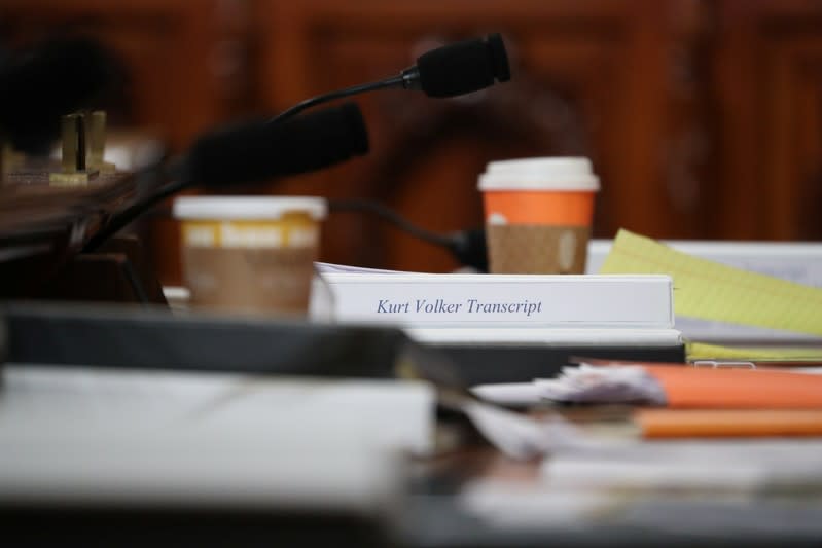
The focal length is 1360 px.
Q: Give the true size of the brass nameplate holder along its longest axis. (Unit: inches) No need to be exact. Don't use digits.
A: Two inches.
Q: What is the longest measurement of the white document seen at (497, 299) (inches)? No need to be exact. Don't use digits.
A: Ten inches.
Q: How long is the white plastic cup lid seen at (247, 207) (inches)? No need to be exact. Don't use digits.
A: Four inches.
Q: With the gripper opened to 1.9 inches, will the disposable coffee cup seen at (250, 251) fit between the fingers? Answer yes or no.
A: No.
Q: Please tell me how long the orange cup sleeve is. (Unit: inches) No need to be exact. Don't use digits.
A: Four inches.
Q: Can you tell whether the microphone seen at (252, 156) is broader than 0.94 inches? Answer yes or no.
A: Yes.
